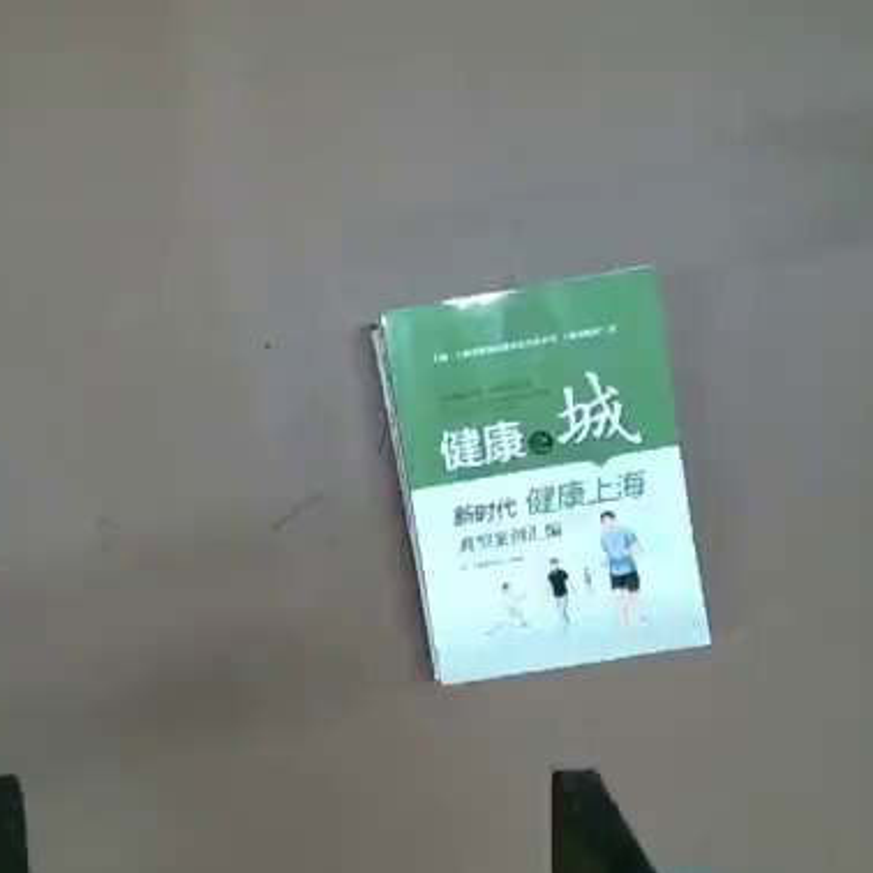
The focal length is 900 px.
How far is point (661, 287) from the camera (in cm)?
59.7
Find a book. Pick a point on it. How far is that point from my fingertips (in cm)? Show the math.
Where the fingertips would meet: at (295, 777), depth ≈ 15.6 cm
Book: at (530, 403), depth ≈ 55.7 cm
Ahead = object depth − fingertip depth = 55.7 − 15.6 = 40.1 cm
Right of the fingertips ≈ 12.4 cm
Down from the fingertips ≈ -9.2 cm
Distance = √(ahead² + right² + down²) = √(40.1² + 12.4² + (-9.2)²) = 43.0 cm
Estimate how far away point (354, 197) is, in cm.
59.4
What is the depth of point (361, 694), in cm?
60.9
